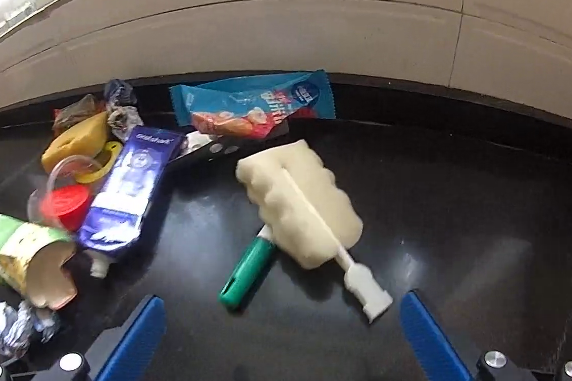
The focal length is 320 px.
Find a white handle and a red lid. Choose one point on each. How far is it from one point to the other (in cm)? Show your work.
White handle: at (302, 204), depth ≈ 17.8 cm
Red lid: at (65, 207), depth ≈ 21.5 cm
Gap in the image plane ≈ 19.2 cm
Depth gap = 21.5 - 17.8 = 3.7 cm
Straight-line distance = √(gap in the image plane² + depth gap²) = √(19.2² + 3.7²) = 19.6 cm
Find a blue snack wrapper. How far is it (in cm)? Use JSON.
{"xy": [251, 102], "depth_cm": 24.6}
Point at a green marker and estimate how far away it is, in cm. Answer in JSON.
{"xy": [245, 273], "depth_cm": 18.7}
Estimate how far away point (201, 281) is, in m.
0.20
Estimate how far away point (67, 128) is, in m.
0.33
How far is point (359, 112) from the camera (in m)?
0.28
